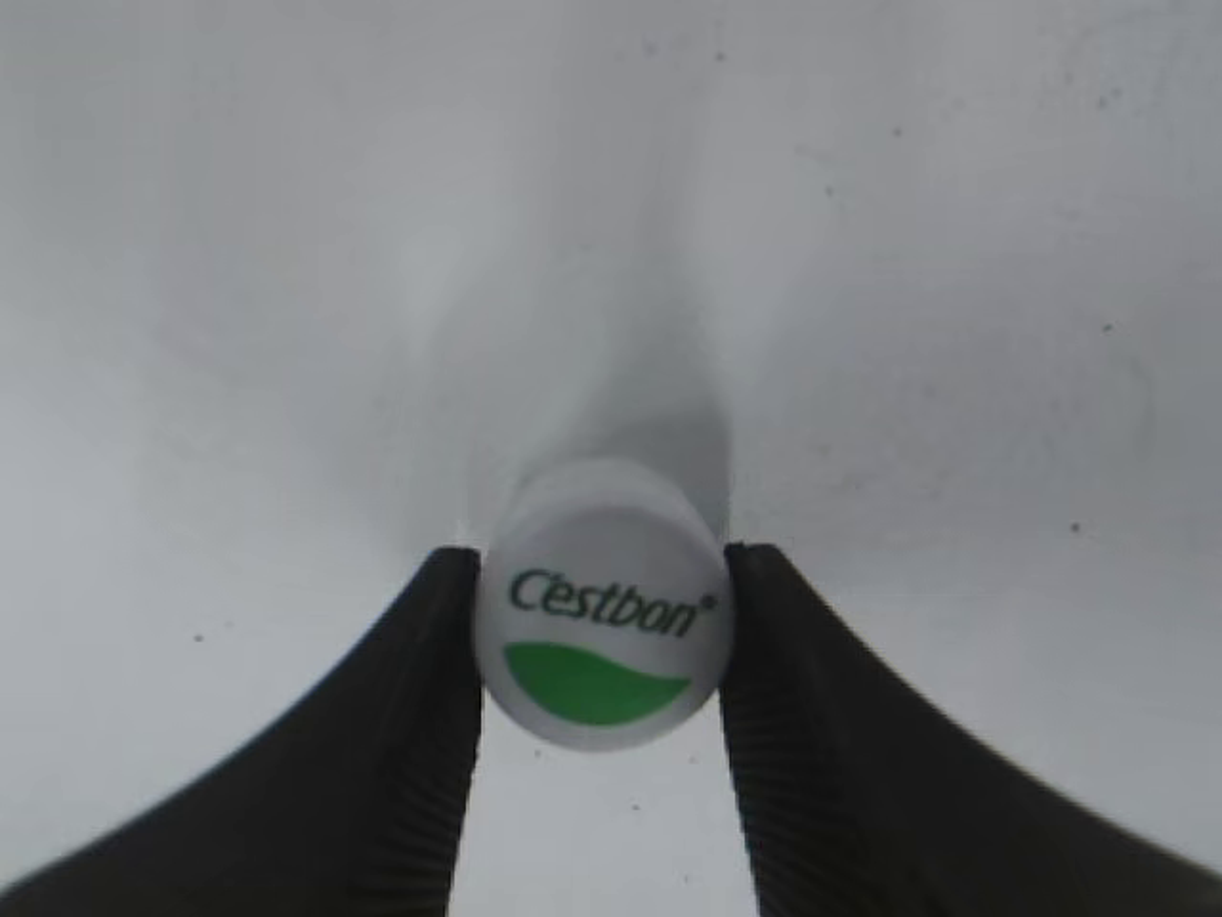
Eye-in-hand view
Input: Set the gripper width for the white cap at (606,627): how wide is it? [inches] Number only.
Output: 1.1
